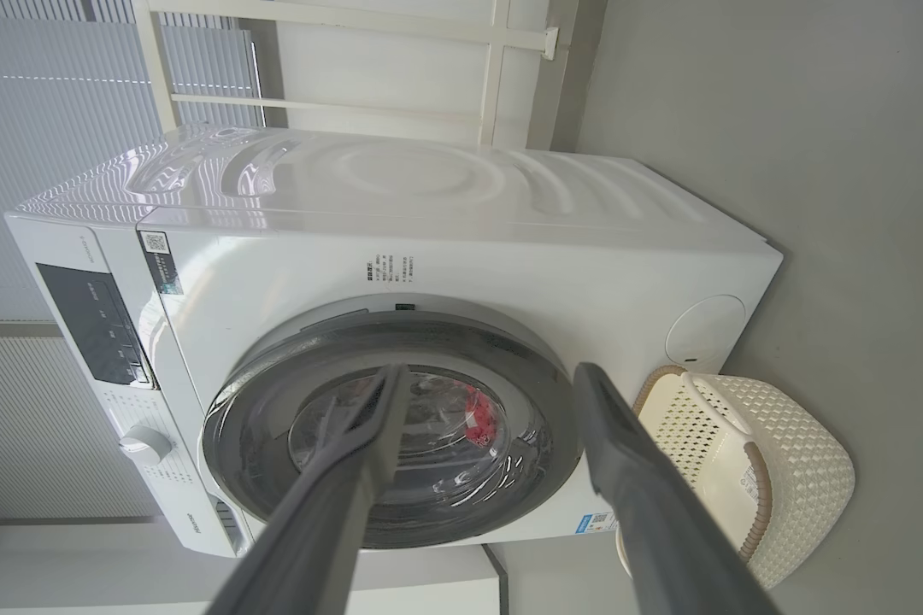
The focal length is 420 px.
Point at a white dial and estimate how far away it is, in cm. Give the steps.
Pixel: (140, 445)
Opposite edges: (130, 429), (160, 460)
Size in the image = √((160 - 130)² + (460 - 429)²) = 43 px
Actual size ≈ 5.3 cm
Depth = focal length · actual size / size in the image = 420 · 5.3 / 43 = 51.8 cm
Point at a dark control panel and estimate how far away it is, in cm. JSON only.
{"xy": [94, 325], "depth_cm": 42.8}
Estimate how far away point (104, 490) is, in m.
1.914
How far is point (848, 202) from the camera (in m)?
0.437
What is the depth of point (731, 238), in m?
0.498
